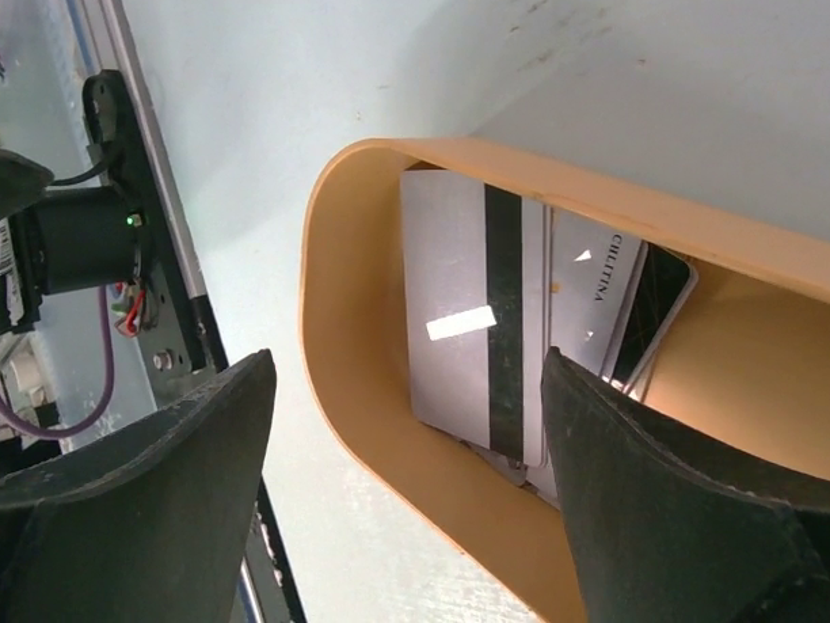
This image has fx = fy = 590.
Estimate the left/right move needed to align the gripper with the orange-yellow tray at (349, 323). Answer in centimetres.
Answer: Left by 2.1 centimeters.
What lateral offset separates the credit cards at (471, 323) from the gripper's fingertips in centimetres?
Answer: Right by 1.9 centimeters.
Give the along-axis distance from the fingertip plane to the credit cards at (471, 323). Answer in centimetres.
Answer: 2.5 centimeters.
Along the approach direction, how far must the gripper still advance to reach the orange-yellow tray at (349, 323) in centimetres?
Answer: 4.1 centimeters.
